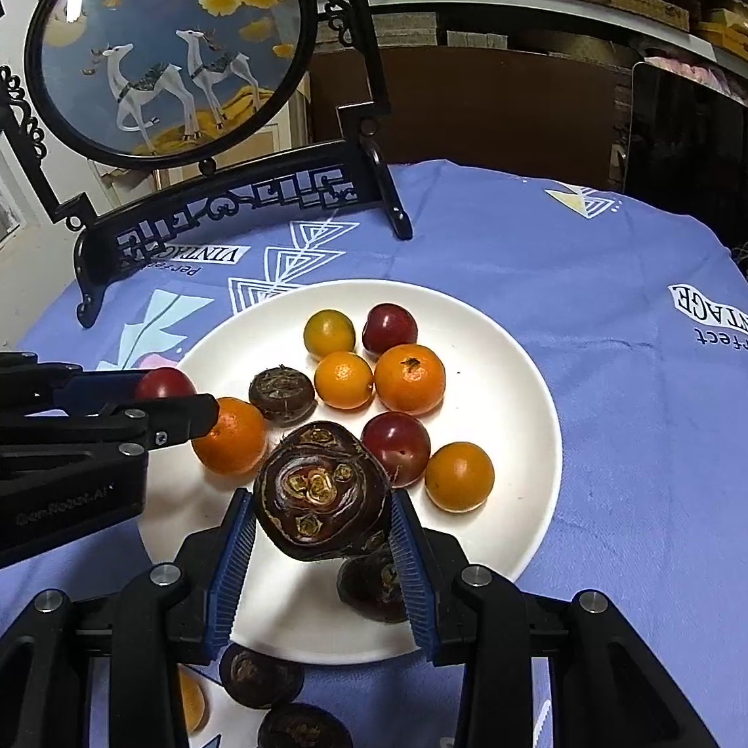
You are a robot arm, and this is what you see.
<question>If the camera panned right, would the white plate at (x=497, y=404)'s distance from the centre of the view grow?</question>
<answer>No</answer>
<question>Is a right pan the correct fix for the white plate at (x=497, y=404) being off-centre?</question>
<answer>Yes</answer>
